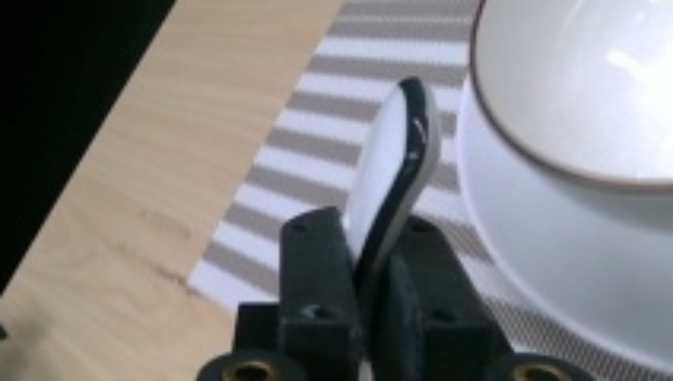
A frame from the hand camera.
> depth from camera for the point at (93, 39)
1.074m.
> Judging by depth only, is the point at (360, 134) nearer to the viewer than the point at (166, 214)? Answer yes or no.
Yes.
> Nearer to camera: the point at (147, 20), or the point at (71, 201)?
The point at (71, 201).
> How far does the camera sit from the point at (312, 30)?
0.386m.
